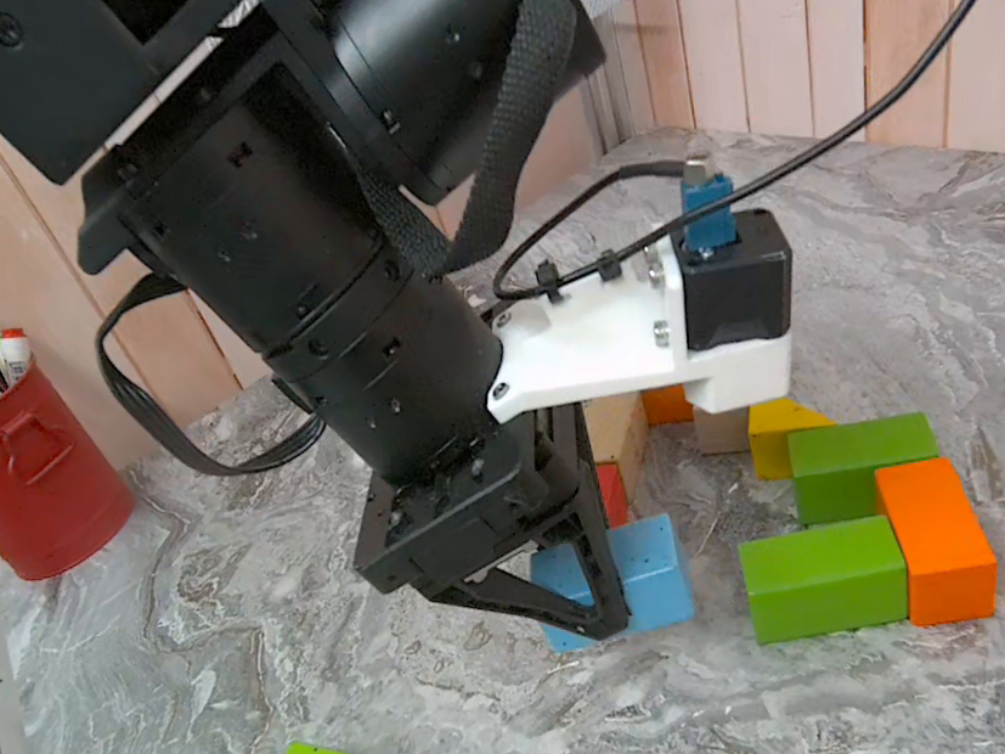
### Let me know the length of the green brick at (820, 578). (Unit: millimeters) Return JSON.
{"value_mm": 60}

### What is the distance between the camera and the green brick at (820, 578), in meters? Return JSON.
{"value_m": 0.32}

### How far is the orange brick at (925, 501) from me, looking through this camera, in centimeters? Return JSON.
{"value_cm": 33}

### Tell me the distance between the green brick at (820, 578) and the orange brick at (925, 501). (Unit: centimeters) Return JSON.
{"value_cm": 6}

